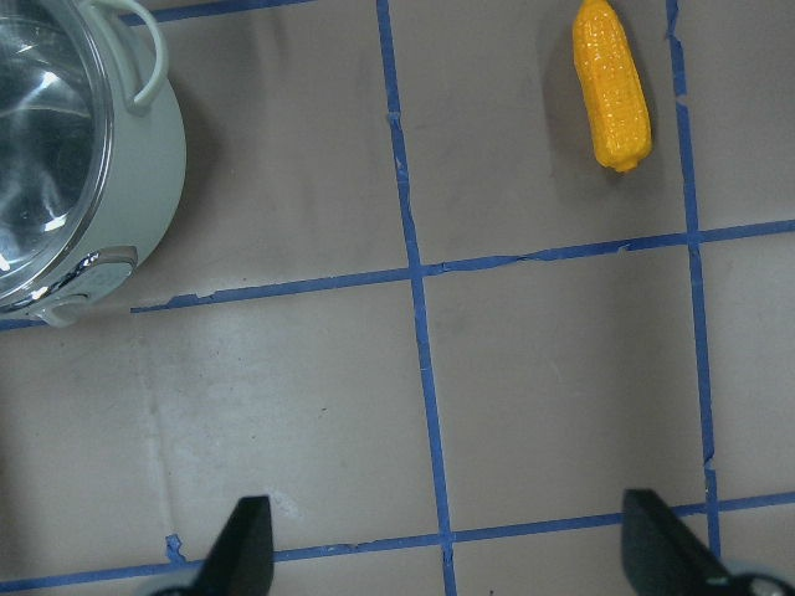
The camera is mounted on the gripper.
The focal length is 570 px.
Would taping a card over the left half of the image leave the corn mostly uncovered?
yes
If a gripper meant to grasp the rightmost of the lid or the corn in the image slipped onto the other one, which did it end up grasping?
the lid
